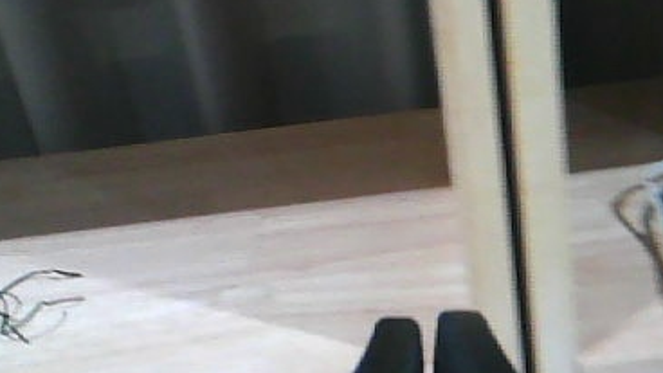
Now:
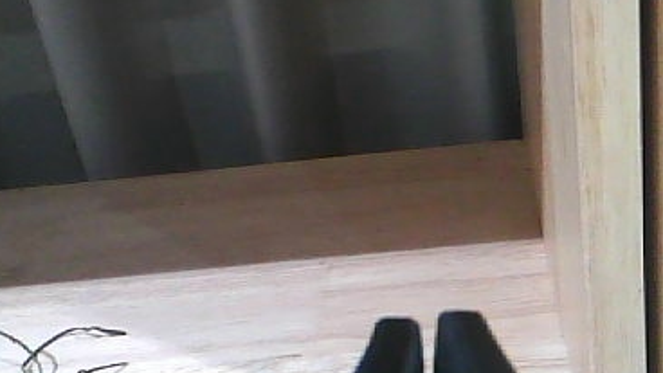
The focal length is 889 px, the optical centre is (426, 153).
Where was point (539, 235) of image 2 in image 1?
[448, 184]
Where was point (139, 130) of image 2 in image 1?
[90, 110]
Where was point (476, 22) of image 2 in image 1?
[399, 5]
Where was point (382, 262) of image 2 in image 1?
[311, 210]
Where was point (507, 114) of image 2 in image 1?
[427, 86]
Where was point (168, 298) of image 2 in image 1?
[119, 246]
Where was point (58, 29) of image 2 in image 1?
[11, 17]
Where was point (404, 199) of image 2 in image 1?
[332, 160]
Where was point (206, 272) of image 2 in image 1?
[153, 225]
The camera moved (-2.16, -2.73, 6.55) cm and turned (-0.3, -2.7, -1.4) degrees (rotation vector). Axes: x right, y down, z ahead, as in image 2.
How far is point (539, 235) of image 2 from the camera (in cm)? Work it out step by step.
Match in image 1: (448, 184)
Lens distortion: small
With the camera's turn undone = (448, 184) rotated by (0.3, 2.7, 1.4) degrees = (489, 180)
Parallax in y = 180 - 235 = -55 px
Pixels from centre = 180 - 153 = 27 px
Depth = (focal length * move down - pixels from centre * move ahead) / parallax = (889 * (-2.73) - 27 * 6.55) / (-55) = (-2426.97 - 176.85) / (-55) = -2603.82 / (-55) = 47.3 cm
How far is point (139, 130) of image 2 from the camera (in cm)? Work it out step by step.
Match in image 1: (90, 110)
Lens distortion: small
With the camera's turn undone = (90, 110) rotated by (0.3, 2.7, 1.4) degrees = (138, 99)
Parallax in y = 99 - 130 = -31 px
Pixels from centre = 99 - 153 = -54 px
Depth = (focal length * move down - pixels from centre * move ahead) / parallax = (889 * (-2.73) - (-54) * 6.55) / (-31) = (-2426.97 - (-353.7)) / (-31) = -2073.27 / (-31) = 66.9 cm
